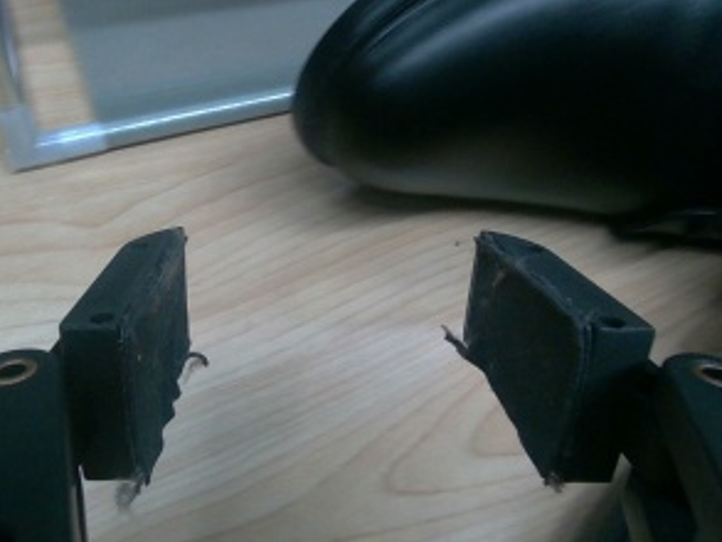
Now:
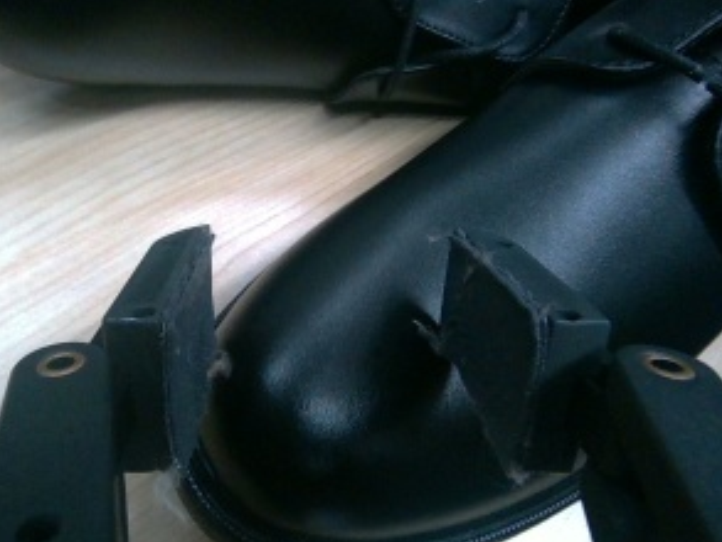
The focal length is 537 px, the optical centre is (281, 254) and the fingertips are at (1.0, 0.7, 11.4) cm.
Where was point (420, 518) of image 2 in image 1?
out of view
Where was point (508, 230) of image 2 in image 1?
out of view
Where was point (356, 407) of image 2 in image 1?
out of view
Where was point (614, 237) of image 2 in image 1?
out of view
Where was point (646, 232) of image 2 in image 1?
out of view
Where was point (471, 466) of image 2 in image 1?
out of view
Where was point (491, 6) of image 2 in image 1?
out of view
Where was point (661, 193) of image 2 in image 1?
out of view
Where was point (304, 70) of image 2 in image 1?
[599, 197]
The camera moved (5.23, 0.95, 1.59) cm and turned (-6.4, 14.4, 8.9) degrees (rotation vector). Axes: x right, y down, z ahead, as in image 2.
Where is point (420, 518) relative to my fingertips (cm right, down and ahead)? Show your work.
Match in image 1: out of view, so can't triangulate
Depth ~ 9.6 cm
Right of the camera = (x - centre x) * depth / focal length = (420 - 281) * 9.6 / 537 = 2.5 cm
Down from the camera = (y - centre y) * depth / focal length = (518 - 254) * 9.6 / 537 = 4.7 cm
From the fingertips = (right, down, depth) - fingertips = (2.5, 4.7, 9.6) - (1.0, 0.7, 11.4) = (1.5, 4.0, -1.8) cm
Between the fingers? no
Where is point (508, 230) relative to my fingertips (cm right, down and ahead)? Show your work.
Match in image 1: out of view, so can't triangulate
Depth ~ 11.2 cm
Right of the camera = (x - centre x) * depth / focal length = (508 - 281) * 11.2 / 537 = 4.7 cm
Down from the camera = (y - centre y) * depth / focal length = (230 - 254) * 11.2 / 537 = -0.5 cm
From the fingertips = (right, down, depth) - fingertips = (4.7, -0.5, 11.2) - (1.0, 0.7, 11.4) = (3.7, -1.2, -0.2) cm
Between the fingers? maybe
